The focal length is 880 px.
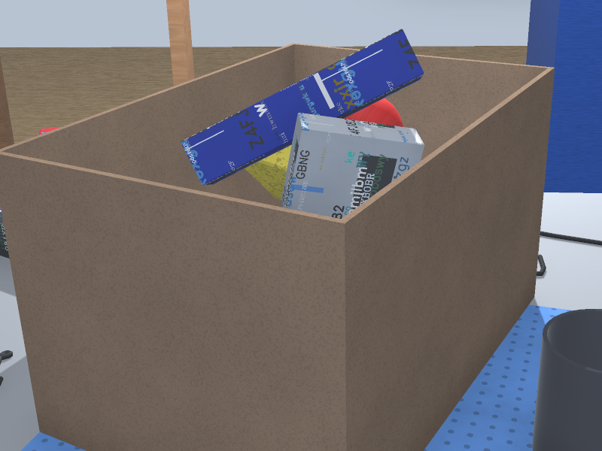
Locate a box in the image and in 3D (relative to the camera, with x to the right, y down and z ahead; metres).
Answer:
[306, 96], at (0.004, -0.095, 0.645)

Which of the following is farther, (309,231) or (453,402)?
(453,402)

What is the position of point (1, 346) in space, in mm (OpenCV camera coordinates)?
(-265, 107, 774)

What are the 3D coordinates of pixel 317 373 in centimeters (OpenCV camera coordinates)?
(0.9, 8.3, 49.1)

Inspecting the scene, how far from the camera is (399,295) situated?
529 mm

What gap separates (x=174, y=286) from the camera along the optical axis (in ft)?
1.725

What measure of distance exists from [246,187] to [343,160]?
9.19 inches

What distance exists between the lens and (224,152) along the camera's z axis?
2.138ft

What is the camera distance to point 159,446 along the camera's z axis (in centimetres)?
58.8

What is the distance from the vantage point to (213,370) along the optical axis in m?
0.535

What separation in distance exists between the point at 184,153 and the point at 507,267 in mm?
287

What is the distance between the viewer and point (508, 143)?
0.667m

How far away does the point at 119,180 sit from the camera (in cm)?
51.8

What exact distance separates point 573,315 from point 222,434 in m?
0.259

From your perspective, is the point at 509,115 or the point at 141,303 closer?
the point at 141,303

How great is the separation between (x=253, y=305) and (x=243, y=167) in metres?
0.199

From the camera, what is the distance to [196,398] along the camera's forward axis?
552mm

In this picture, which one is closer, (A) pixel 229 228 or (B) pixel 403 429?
(A) pixel 229 228
